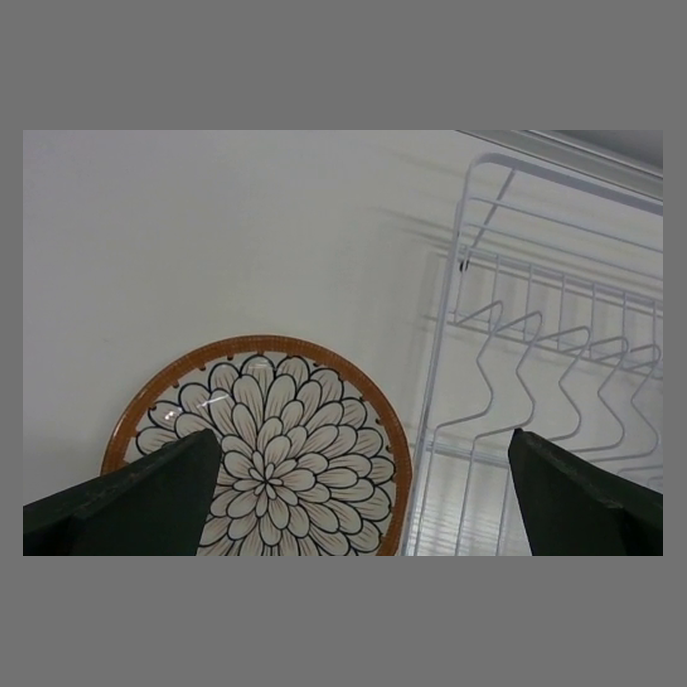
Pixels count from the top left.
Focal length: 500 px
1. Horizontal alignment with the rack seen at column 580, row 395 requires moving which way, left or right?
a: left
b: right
b
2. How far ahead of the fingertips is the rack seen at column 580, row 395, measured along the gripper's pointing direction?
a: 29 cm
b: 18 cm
b
